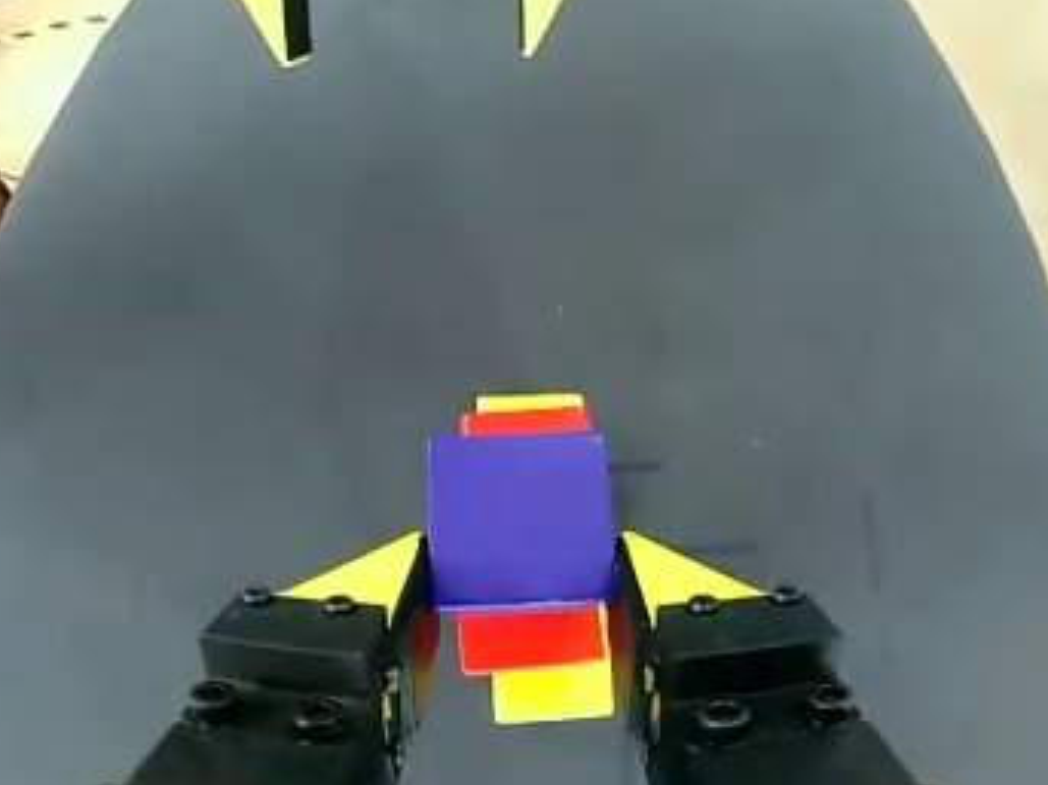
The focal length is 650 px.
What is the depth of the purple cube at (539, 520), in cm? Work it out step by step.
True size ≈ 2.9 cm
Endpoints: (426, 524), (612, 519)
Size in pixels = √((612 - 426)² + (524 - 519)²) = 186 px
Depth = focal length × true size / size in pixels = 650 × 2.9 / 186 = 10.1 cm
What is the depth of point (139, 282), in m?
0.290
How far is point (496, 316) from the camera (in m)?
0.294
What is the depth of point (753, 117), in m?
0.372
